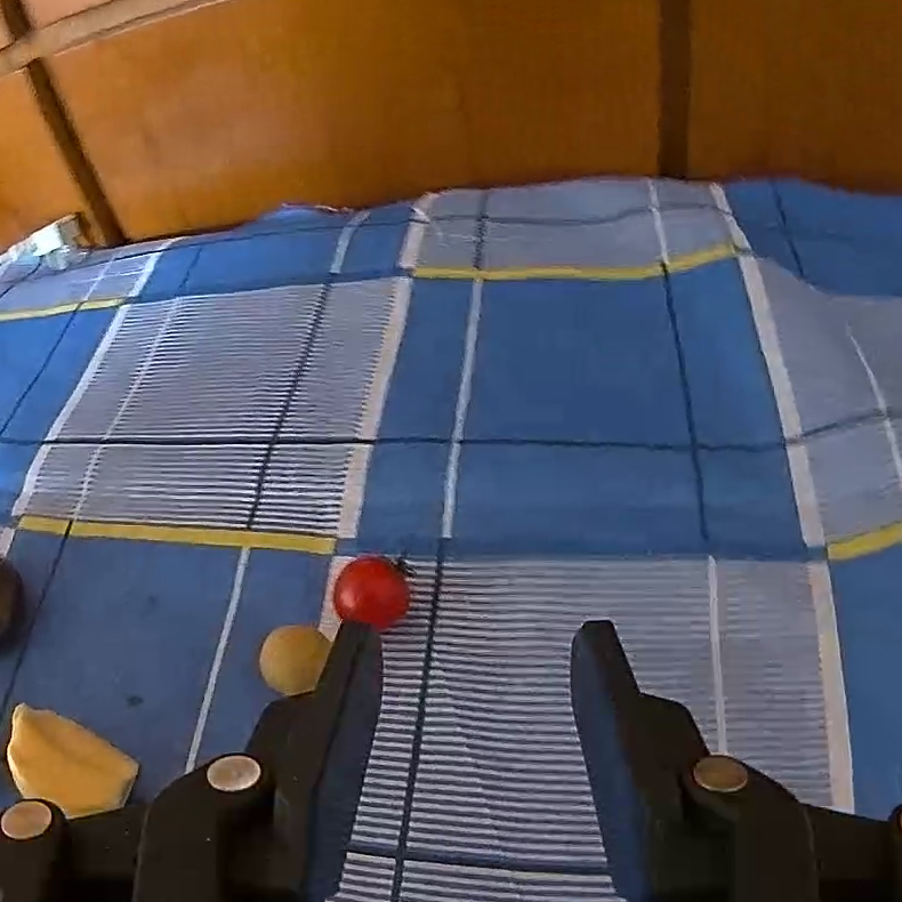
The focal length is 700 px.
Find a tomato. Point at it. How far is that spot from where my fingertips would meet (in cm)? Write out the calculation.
Where the fingertips would meet: at (481, 646), depth: about 12.9 cm
Tomato: at (373, 593), depth: about 22.4 cm
Ahead = object depth - fingertip depth = 22.4 - 12.9 = 9.5 cm
Right of the fingertips: about -3.4 cm
Down from the fingertips: about 0.9 cm
Total distance = sqrt(ahead^2 + right^2 + down^2) = sqrt(9.5^2 + (-3.4)^2 + 0.9^2) = 10.1 cm
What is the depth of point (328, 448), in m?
0.286
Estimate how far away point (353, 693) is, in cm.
9.6
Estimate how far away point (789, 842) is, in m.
0.064
